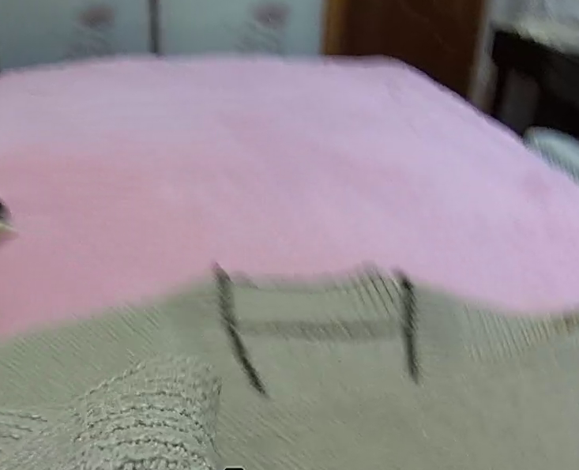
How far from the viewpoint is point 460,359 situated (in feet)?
1.111

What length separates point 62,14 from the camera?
1747 millimetres

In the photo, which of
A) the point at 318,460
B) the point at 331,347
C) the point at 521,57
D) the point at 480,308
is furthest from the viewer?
the point at 521,57

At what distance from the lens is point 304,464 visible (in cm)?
24.7

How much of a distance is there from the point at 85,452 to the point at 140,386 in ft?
0.088

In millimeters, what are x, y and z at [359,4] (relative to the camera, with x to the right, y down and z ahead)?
(439, -1319, 2531)

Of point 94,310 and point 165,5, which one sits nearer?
point 94,310

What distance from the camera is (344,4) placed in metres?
2.519

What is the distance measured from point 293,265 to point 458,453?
215 millimetres

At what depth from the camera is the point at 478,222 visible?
0.554 m

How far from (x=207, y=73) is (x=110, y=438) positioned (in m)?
1.135

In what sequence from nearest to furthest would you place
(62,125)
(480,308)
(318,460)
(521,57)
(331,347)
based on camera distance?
(318,460), (331,347), (480,308), (62,125), (521,57)

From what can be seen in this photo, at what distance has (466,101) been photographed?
2.849m

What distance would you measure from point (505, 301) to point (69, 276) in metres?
0.390

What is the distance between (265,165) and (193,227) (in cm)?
18.3

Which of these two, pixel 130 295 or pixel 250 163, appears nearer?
pixel 130 295

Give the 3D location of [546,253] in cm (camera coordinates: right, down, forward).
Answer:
(30.0, 0.3, 51.4)

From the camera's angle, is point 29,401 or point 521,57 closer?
point 29,401

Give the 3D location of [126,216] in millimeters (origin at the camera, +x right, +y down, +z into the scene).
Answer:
(-163, -22, 479)

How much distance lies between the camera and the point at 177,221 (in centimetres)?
47.8

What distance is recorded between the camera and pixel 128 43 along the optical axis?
1.870m

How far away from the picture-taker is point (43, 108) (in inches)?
34.78

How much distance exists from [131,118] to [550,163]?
2.454 feet
